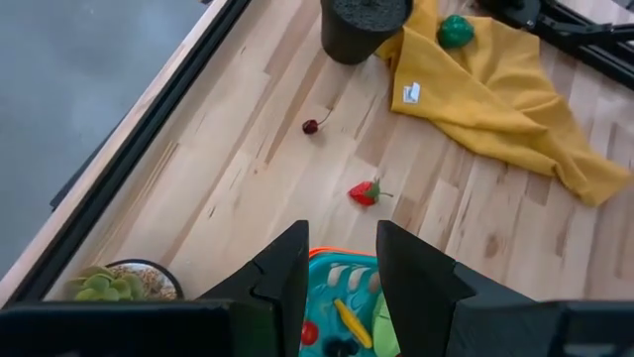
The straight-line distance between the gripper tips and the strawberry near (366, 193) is 30 cm.
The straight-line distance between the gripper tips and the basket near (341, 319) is 32 cm.
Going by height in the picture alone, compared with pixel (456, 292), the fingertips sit higher.
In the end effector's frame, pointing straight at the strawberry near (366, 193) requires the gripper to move down.
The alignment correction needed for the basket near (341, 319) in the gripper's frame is 2 cm right and 23 cm down.
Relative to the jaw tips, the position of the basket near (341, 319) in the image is lower.
